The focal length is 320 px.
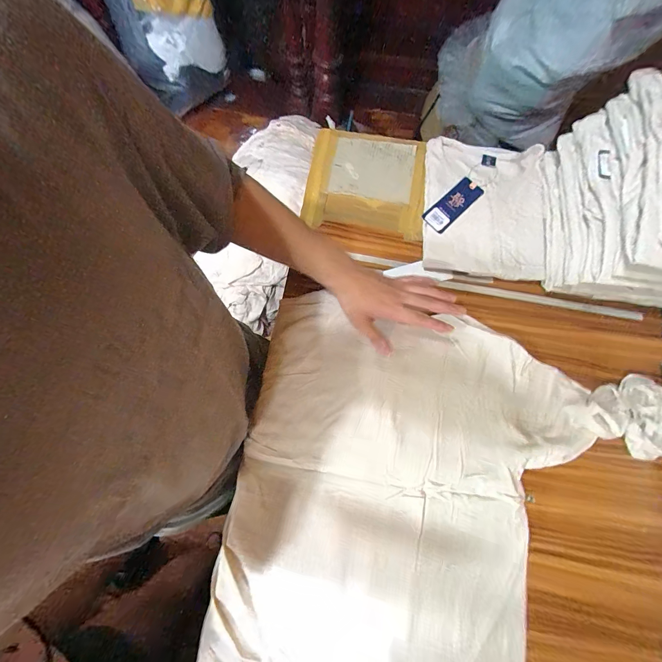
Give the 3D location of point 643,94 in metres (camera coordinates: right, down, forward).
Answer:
(0.387, -0.292, 0.392)

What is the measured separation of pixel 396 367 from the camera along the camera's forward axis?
52.2 centimetres

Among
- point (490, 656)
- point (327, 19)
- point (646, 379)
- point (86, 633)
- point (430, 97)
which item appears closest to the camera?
point (490, 656)

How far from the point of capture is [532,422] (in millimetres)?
496

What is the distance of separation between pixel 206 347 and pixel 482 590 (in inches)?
19.75

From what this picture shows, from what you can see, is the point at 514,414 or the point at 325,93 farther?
the point at 325,93

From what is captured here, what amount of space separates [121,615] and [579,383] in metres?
1.069

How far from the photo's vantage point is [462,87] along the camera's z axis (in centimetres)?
118.5

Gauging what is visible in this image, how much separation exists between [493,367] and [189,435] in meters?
0.454

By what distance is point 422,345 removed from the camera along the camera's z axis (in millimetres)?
537

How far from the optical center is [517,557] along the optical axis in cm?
45.8

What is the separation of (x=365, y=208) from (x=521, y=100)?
85.0 centimetres

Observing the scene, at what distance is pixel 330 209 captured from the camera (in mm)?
589

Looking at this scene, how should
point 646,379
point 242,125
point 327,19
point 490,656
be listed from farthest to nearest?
1. point 242,125
2. point 327,19
3. point 646,379
4. point 490,656

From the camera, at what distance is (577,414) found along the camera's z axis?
48.4cm

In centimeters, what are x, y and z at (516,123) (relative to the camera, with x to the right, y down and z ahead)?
(64.8, -72.7, 110.9)

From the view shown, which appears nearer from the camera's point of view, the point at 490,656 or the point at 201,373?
the point at 201,373

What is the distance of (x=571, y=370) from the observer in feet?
1.734

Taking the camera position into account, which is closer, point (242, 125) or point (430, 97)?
point (430, 97)

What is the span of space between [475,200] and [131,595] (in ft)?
3.799

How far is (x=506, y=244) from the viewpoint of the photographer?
0.539 meters

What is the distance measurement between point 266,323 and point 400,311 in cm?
61.6

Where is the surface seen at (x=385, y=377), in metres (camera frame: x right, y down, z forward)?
(0.089, 0.076, 0.517)
